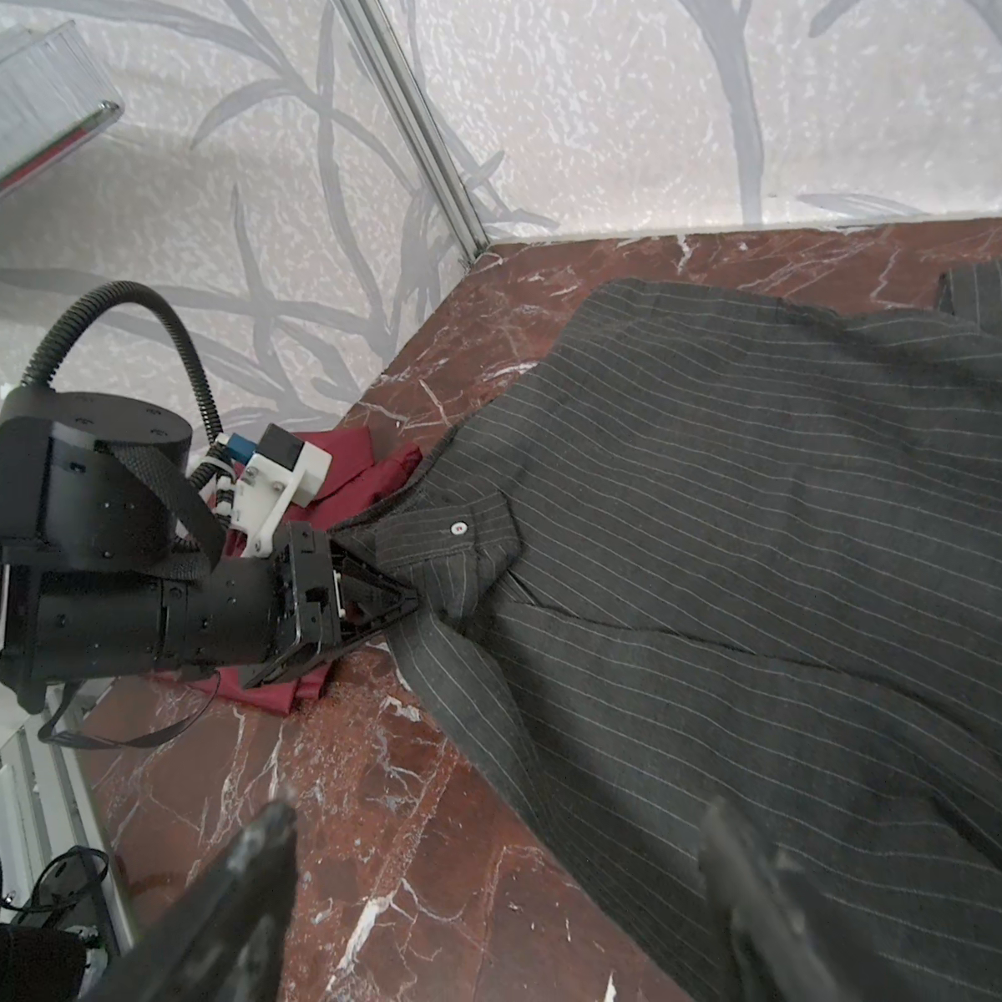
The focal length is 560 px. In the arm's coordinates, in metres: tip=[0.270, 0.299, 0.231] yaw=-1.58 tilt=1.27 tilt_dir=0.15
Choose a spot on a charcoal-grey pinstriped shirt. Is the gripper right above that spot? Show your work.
Charcoal-grey pinstriped shirt: at (888, 575)
Going straight down, the gripper lands at: (717, 975)
Error right in the image ≈ 0.128 m
Error up in the image ≈ 0.146 m
Image right, in the arm's axes = (cos(yaw), sin(yaw)) = (cos(-1.58), sin(-1.58)) = (-0.009, -1.000)
Image up, in the arm's axes = (-sin(yaw), cos(yaw)) = (1.000, -0.009)
Move = error right · image right + error up · image up = 0.128 · (-0.009, -1.000) + 0.146 · (1.000, -0.009) = (0.145, -0.129) m
Target = tip + move = (0.270, 0.299) + (0.145, -0.129) = (0.415, 0.170) m
Length of the move = √(0.145² + (-0.129)²) = 0.194 m
Lined up (within 0.02 m)? 0.194 ≥ 0.02, so no
